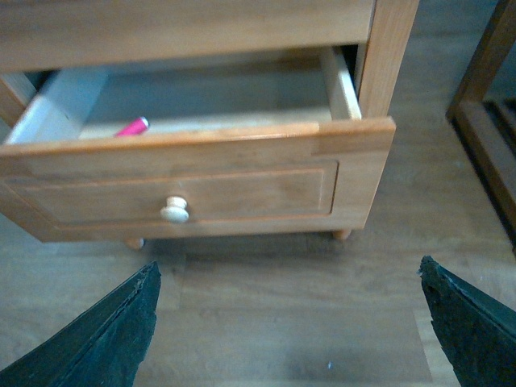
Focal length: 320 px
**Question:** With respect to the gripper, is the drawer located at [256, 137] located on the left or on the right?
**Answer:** Left

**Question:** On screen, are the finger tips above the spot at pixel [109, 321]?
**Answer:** Yes

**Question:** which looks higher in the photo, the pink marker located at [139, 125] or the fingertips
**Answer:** The pink marker located at [139, 125]

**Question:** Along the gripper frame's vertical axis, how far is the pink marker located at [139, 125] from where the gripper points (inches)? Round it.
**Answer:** Down by 2 in

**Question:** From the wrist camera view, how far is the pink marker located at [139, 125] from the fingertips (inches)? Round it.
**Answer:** 15 in

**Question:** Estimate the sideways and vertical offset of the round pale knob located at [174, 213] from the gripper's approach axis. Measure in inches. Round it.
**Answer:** Left by 3 in / down by 4 in

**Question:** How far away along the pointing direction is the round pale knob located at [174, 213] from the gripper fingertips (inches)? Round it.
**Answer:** 7 in

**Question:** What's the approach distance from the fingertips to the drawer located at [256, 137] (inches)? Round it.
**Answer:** 6 in

